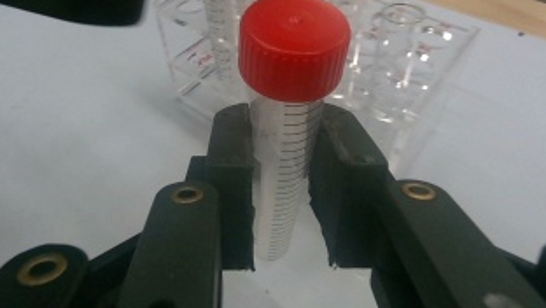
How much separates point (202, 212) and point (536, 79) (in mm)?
293

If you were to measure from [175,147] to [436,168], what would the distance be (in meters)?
0.16

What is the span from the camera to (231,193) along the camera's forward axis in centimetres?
7.5

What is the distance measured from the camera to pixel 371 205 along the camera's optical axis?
7.7cm

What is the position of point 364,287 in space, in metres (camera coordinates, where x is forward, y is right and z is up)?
(0.183, 0.043, -0.063)

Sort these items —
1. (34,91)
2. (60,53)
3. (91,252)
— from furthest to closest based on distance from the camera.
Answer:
(60,53) > (34,91) > (91,252)

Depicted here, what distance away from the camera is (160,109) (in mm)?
256

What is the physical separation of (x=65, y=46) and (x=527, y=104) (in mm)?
347

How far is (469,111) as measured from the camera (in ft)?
0.83

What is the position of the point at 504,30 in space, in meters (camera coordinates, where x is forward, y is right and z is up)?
(0.309, 0.185, 0.099)

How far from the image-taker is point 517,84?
0.27 meters

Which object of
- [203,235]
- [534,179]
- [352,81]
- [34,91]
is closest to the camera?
[203,235]

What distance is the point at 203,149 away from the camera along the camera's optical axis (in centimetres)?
23.5

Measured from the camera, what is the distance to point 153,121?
0.25 m

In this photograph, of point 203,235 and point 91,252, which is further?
point 91,252

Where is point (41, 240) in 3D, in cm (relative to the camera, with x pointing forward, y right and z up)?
(19.5, -12.2, -4.6)

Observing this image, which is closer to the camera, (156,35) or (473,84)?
(473,84)

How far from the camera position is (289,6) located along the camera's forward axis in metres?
0.06

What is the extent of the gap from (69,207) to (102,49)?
14.8 cm

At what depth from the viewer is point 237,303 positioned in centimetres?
17.8

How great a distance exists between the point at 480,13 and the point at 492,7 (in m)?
0.02

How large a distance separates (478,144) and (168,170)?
188 millimetres
